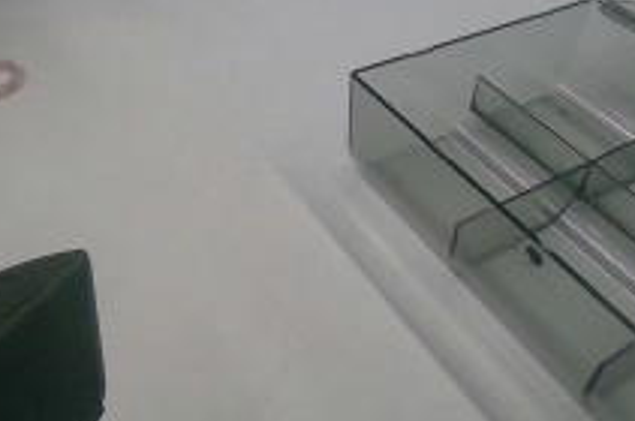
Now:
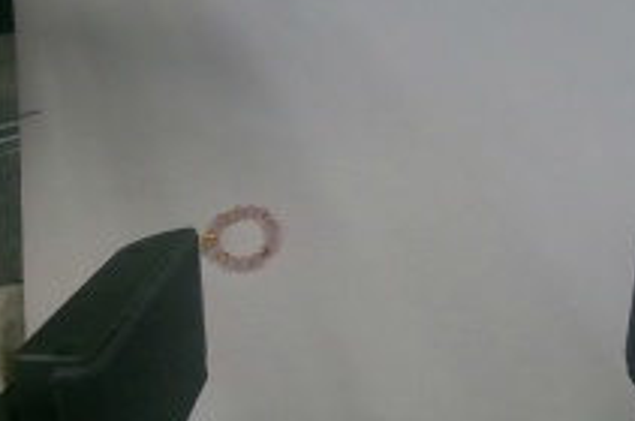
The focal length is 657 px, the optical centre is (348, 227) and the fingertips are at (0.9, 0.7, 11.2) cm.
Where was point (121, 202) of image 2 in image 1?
out of view
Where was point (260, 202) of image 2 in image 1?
[8, 57]
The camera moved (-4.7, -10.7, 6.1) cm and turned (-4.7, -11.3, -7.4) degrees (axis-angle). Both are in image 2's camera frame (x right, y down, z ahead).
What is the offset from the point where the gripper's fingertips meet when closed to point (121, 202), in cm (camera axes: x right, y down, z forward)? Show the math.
Same point in image 1: out of view, so can't triangulate
Depth ~ 24.7 cm
Right of the camera = (x - centre x) * depth / focal length = (121 - 348) * 24.7 / 657 = -8.5 cm
Down from the camera = (y - centre y) * depth / focal length = (202 - 227) * 24.7 / 657 = -0.9 cm
Offset = (right, down, depth) - fingertips = (-8.5, -0.9, 24.7) - (0.9, 0.7, 11.2) = (-9.4, -1.6, 13.5) cm
If I closed now, would that point be between the fingertips? no
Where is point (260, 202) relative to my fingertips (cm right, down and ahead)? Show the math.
Same point in image 1: (8, 57)
Lens distortion: small
With the camera's turn undone = (8, 57) rotated by (4.7, 11.3, 7.4) degrees = (178, -20)
Shift in y = -20 - 202 = -222 px
Pixels from centre = -20 - 227 = -247 px
Depth = (focal length * move down - pixels from centre * move ahead) / shift = (657 * (-10.7) - (-247) * 6.1) / (-222) = (-7029.9 - (-1506.7)) / (-222) = -5523.2 / (-222) = 24.9 cm
Right of the camera = (x - centre x) * depth / focal length = (260 - 348) * 24.9 / 657 = -3.3 cm
Down from the camera = (y - centre y) * depth / focal length = (202 - 227) * 24.9 / 657 = -0.9 cm
Offset = (right, down, depth) - fingertips = (-3.3, -0.9, 24.9) - (0.9, 0.7, 11.2) = (-4.2, -1.6, 13.7) cm
If I closed now, would that point be between the fingertips? no
